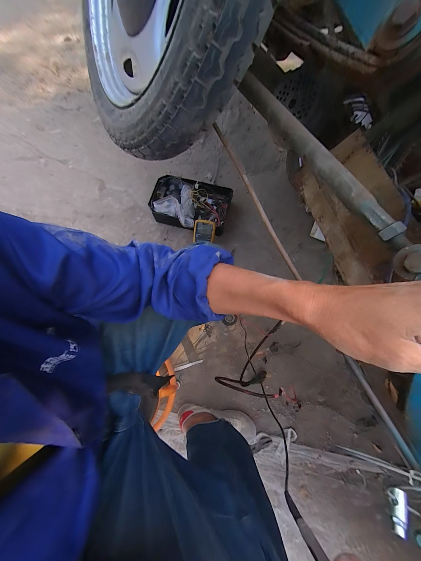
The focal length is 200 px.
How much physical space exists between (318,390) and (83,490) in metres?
0.796

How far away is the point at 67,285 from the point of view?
228mm

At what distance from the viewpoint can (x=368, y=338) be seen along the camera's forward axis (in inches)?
6.34

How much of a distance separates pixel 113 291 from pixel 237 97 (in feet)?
4.293

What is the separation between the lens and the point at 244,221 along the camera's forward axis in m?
1.005

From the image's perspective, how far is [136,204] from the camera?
3.143ft

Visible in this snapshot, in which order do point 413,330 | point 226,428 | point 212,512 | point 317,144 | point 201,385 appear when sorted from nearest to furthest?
point 413,330
point 317,144
point 212,512
point 226,428
point 201,385

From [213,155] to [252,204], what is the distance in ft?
1.256

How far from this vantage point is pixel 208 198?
92.5 centimetres

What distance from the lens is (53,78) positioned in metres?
1.124

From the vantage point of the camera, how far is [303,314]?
19.7cm

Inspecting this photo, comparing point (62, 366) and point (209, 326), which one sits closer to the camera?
point (62, 366)

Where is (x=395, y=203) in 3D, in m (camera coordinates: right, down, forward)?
(0.240, -0.100, 0.262)

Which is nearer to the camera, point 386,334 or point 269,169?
point 386,334

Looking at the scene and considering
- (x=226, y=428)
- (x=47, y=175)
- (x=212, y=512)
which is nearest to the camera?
(x=212, y=512)

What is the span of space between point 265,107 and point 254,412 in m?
0.860

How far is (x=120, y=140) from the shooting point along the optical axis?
0.345 m

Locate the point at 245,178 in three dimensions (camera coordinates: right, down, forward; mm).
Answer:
(54, -159, 312)

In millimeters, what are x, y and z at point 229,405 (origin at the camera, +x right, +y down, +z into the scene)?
(71, 463, 748)

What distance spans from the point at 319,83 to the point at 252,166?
0.775 metres

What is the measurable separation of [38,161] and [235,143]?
1.041 metres

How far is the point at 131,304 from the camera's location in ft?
0.975

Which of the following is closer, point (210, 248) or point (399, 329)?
point (399, 329)
